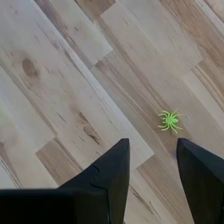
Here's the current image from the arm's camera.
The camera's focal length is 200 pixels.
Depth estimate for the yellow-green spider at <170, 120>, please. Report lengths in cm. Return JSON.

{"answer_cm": 25.7}

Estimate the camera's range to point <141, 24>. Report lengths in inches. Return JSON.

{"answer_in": 10.7}

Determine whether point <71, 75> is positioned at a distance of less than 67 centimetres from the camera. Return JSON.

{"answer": true}

